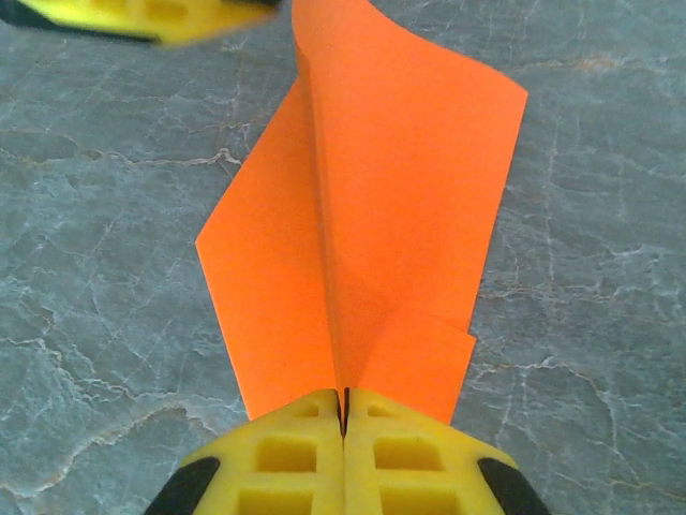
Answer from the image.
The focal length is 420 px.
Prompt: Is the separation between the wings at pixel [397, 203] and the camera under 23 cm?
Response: yes

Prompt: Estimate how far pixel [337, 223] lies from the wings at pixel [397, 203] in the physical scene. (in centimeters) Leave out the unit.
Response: 2.1

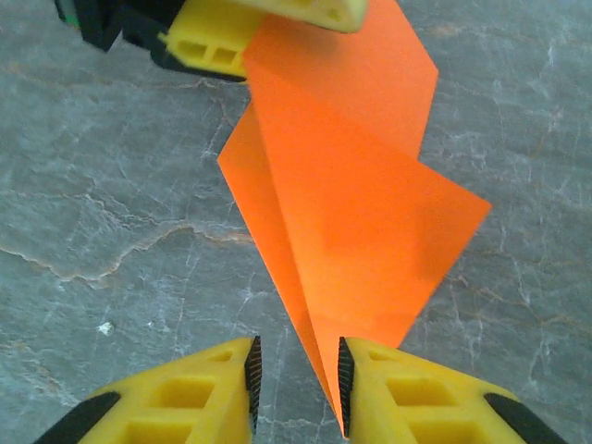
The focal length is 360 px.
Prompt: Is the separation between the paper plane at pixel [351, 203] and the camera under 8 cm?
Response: no

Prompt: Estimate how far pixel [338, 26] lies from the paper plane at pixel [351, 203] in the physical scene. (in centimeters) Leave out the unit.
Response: 6.0

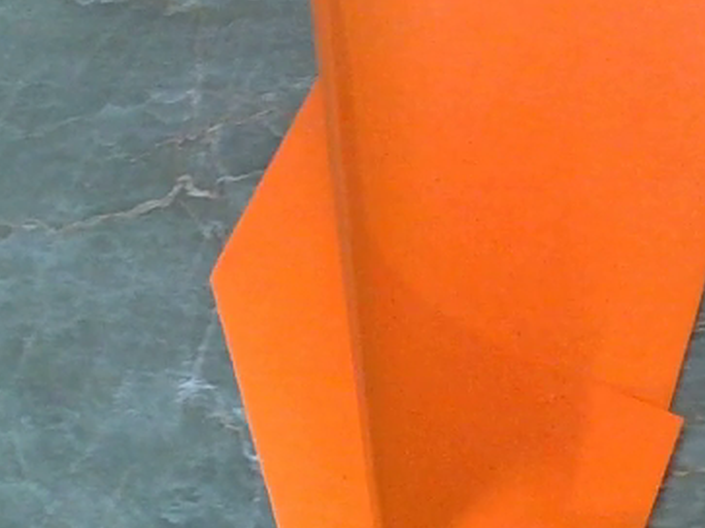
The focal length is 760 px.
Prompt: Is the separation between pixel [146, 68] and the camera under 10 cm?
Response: no

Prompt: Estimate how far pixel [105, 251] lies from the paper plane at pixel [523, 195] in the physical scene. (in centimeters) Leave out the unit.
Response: 10.2

